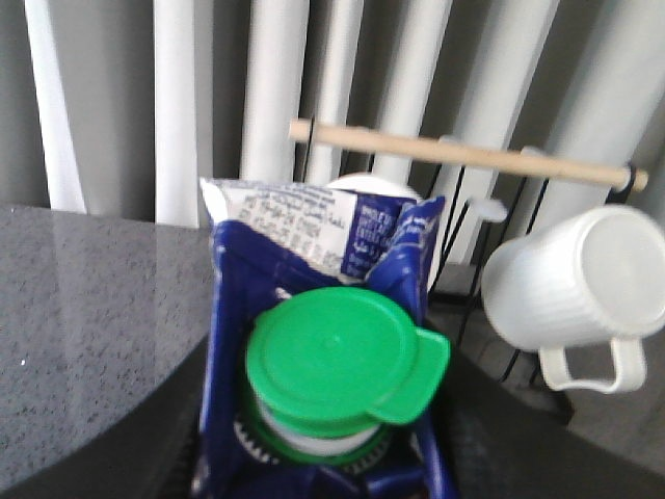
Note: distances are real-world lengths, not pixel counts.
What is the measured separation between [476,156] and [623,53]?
0.670 feet

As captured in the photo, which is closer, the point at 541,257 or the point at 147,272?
the point at 541,257

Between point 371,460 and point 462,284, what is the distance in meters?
0.45

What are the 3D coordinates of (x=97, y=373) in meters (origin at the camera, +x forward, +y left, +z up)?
(0.365, 0.168, -0.104)

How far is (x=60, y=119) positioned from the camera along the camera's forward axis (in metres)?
0.47

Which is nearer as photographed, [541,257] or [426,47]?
[541,257]

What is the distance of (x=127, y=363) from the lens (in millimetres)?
376

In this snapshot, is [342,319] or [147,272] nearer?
[342,319]

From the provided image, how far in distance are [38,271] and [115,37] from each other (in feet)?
0.71

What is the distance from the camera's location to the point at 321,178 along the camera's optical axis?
1.573 feet

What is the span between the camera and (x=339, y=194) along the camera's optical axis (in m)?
0.10

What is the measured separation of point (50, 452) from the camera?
0.31 m

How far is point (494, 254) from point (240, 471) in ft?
1.07

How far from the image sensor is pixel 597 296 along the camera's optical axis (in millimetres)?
294

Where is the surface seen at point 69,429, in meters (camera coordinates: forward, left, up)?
(0.325, 0.167, -0.129)

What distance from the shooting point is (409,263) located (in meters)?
0.09

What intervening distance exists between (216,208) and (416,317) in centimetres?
4.1

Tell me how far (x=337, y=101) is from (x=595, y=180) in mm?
215

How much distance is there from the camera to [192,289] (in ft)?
1.50

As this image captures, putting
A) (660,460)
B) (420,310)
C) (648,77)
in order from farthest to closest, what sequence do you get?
(648,77), (660,460), (420,310)

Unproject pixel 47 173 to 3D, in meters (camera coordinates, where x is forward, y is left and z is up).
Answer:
(0.515, 0.287, 0.054)

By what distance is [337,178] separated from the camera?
482 millimetres

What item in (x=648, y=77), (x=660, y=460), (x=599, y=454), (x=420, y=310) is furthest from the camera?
(x=648, y=77)
